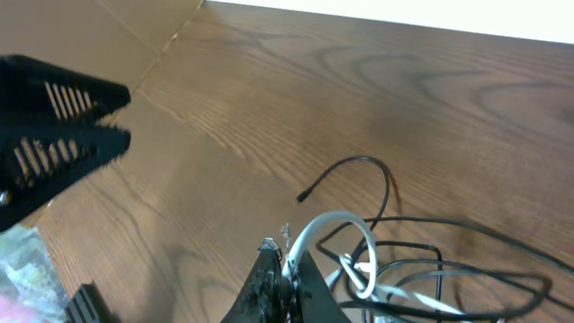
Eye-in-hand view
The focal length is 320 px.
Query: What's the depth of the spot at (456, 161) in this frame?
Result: Somewhere near 42.5 centimeters.
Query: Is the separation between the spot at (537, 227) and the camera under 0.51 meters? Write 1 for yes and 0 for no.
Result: 1
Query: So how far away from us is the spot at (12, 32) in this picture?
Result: 66.6 centimeters.
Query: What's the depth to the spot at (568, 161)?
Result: Roughly 37.1 centimeters from the viewpoint.
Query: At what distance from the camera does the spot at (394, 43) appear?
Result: 55.4 centimeters from the camera.
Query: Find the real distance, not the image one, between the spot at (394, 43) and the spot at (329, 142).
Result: It's about 21.1 centimeters.
